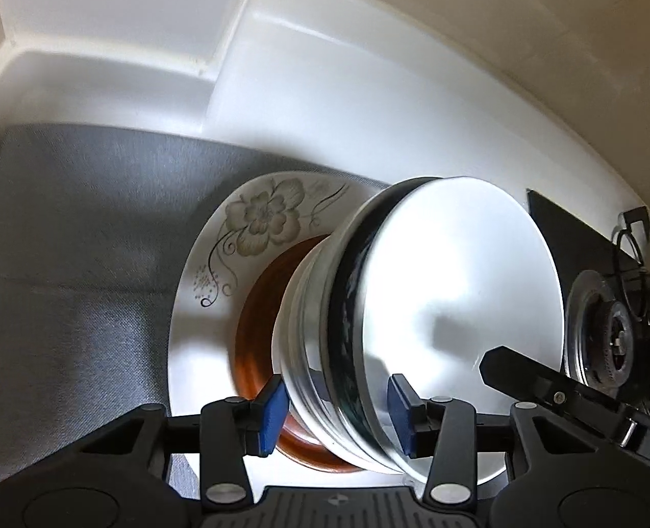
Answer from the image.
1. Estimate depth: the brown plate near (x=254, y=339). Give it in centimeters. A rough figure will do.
22cm from the camera.
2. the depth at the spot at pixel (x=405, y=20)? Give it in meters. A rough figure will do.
The spot at pixel (x=405, y=20) sits about 0.31m away.
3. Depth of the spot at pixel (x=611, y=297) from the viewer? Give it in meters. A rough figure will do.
About 0.46m from the camera.
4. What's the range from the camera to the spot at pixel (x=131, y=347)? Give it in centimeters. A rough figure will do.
Roughly 20cm from the viewpoint.
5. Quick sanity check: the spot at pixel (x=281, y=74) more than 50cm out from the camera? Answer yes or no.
no
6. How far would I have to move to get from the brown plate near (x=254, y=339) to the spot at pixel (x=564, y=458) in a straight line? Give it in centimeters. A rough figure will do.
About 18cm, straight-line.
